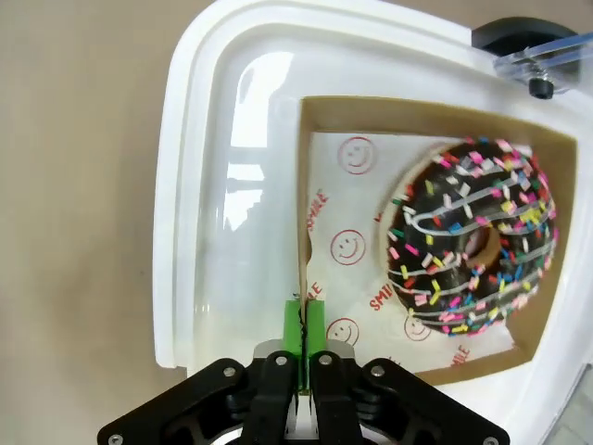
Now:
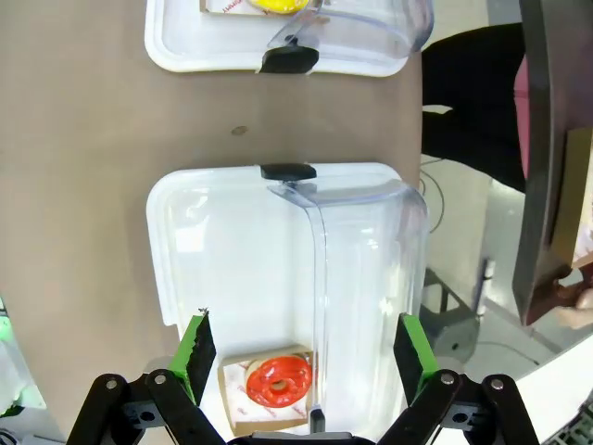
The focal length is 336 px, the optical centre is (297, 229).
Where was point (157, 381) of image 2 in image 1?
on the gripper
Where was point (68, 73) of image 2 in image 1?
out of view
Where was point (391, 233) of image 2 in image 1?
out of view
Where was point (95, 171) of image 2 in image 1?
out of view
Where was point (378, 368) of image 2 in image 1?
out of view
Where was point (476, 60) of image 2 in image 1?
out of view
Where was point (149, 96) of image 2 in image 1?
out of view
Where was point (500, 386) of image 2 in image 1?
on the gripper
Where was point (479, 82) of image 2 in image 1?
out of view
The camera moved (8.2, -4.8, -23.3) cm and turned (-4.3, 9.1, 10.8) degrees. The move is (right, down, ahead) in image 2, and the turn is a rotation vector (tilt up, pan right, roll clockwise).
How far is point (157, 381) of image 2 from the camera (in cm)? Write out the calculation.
Match in image 1: it moves with the camera, so can't triangulate
Depth by eye ≈ 8.8 cm
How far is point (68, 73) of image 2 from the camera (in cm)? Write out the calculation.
Match in image 1: out of view, so can't triangulate
Depth by eye ≈ 29.3 cm
